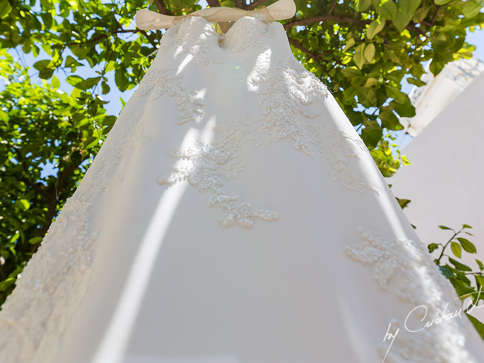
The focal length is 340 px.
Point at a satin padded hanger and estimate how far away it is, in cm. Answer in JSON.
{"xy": [217, 14], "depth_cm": 82.9}
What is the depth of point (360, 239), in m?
0.467
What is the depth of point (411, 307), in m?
0.415
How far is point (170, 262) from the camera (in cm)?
44.4
